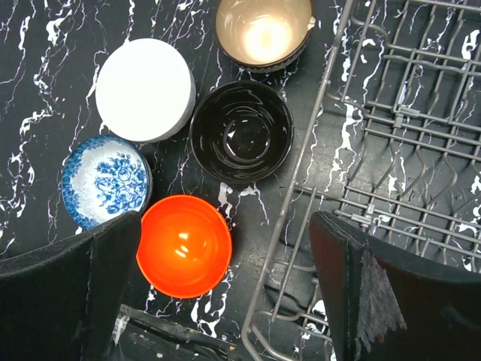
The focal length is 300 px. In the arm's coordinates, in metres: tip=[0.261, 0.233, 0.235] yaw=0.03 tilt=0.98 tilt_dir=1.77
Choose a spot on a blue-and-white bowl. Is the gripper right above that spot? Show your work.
Blue-and-white bowl: at (107, 174)
Going straight down, the gripper lands at: (274, 210)
Offset right in the picture ≈ -0.219 m
Offset up in the picture ≈ 0.048 m
Picture right, in the arm's axes = (cos(yaw), sin(yaw)) = (cos(0.03), sin(0.03)) = (1.000, 0.030)
Picture up, in the arm's axes = (-sin(yaw), cos(yaw)) = (-0.030, 1.000)
Move = offset right × picture right + offset up × picture up = -0.219 × (1.000, 0.030) + 0.048 × (-0.030, 1.000) = (-0.220, 0.041) m
New position = tip + move = (0.261, 0.233) + (-0.220, 0.041) = (0.041, 0.274) m
Length of the move = √((-0.220)² + 0.041²) = 0.224 m
Lined up (within 0.02 m)? 0.224 ≥ 0.02, so no
